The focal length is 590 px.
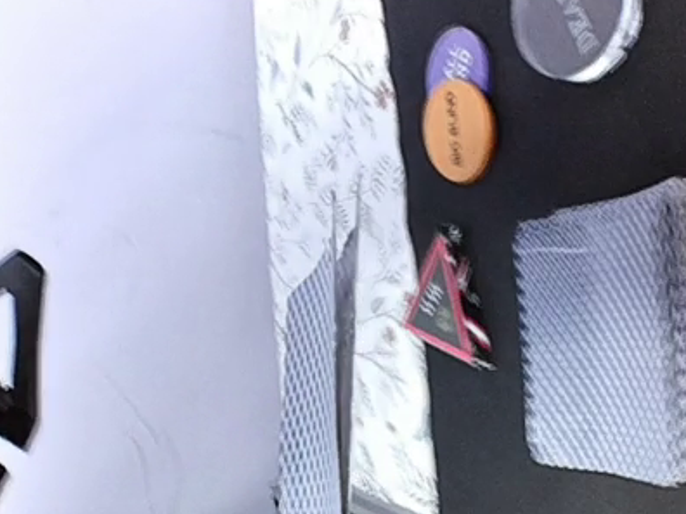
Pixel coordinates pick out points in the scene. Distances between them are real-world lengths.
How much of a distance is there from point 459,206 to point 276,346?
0.367m

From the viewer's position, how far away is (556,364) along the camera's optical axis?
0.187 metres

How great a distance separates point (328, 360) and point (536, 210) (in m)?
0.152

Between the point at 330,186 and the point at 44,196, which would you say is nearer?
the point at 330,186

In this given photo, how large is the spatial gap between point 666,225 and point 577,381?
0.195 feet

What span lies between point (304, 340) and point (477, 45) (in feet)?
0.633

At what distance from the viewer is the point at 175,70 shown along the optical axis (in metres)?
0.599

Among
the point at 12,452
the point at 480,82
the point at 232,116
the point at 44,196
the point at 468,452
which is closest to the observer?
the point at 480,82

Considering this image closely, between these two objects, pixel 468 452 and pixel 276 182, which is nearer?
pixel 468 452

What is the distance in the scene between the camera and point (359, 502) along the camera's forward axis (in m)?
0.389

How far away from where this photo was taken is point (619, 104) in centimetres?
18.7

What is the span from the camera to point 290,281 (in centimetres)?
49.7

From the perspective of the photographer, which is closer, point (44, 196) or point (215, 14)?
point (44, 196)

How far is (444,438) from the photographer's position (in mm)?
295

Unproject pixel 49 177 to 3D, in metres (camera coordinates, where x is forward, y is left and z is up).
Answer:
(0.531, 0.290, 0.078)

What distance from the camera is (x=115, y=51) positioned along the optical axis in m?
0.574

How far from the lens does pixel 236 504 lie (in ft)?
1.843

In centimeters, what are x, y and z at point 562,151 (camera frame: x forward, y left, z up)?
(21.5, -8.5, 4.1)

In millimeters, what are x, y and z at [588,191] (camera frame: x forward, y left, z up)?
(204, -90, 24)

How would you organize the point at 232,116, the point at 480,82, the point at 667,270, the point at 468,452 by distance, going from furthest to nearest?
the point at 232,116, the point at 468,452, the point at 480,82, the point at 667,270

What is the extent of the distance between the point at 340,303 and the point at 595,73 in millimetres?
142

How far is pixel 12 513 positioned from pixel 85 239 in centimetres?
28.1

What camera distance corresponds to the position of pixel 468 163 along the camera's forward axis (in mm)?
262
